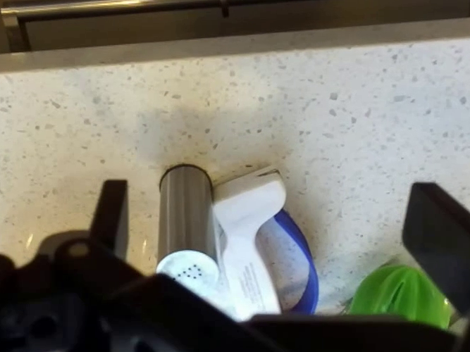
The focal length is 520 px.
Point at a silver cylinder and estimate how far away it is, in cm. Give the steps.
Location: (187, 215)
Edges: (159, 213), (212, 211)
Size in pixels = √((212 − 159)² + (213 − 211)²) = 53 px
Real size ≈ 3.0 cm
Distance = focal length × real size / size in pixels = 520 × 3.0 / 53 = 29.4 cm
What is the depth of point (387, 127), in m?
0.311
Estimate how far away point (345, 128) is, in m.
0.311
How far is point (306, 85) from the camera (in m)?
0.297
